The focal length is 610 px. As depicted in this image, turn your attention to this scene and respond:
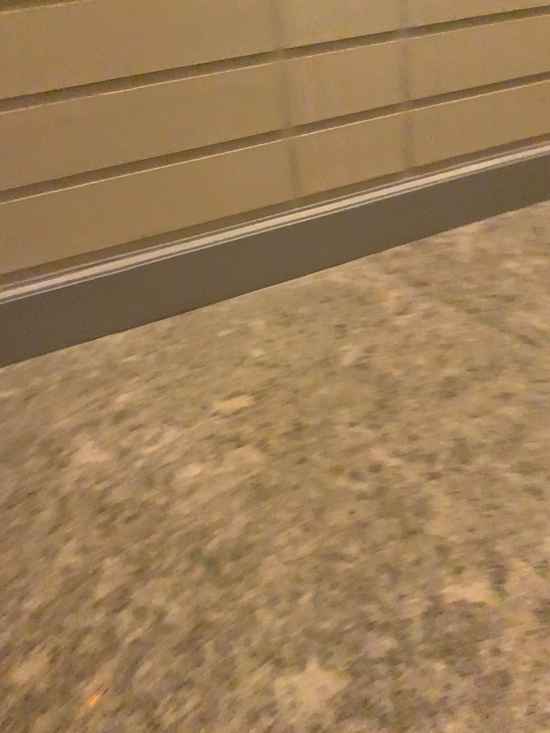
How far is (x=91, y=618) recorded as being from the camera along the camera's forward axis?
128 centimetres

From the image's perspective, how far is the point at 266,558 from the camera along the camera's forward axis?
1368mm

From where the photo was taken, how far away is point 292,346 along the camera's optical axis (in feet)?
7.32

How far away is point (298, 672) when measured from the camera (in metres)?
1.11

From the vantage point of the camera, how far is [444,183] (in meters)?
3.01

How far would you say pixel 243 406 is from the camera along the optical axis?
1927 millimetres

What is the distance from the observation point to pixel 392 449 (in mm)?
1642

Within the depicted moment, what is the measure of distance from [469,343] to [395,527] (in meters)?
0.89

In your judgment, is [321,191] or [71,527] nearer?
[71,527]

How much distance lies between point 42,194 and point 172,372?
0.86 metres

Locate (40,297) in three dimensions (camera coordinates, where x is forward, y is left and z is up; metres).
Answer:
(2.43, 0.93, 0.24)

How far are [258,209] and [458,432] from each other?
1482mm

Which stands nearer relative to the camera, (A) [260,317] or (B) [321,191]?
(A) [260,317]

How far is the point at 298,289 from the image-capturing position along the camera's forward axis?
107 inches

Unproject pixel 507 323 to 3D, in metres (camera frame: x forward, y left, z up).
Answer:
(2.16, -0.83, 0.12)

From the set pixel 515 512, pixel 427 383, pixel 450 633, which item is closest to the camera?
pixel 450 633

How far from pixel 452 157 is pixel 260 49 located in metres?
1.12

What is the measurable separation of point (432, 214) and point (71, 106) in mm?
1740

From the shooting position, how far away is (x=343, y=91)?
266cm

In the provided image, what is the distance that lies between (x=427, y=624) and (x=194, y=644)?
0.45m

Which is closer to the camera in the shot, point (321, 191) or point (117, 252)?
point (117, 252)

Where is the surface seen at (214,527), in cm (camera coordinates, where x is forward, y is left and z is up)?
(148, 14, -41)

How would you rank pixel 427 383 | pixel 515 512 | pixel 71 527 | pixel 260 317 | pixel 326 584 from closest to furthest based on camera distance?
pixel 326 584 < pixel 515 512 < pixel 71 527 < pixel 427 383 < pixel 260 317
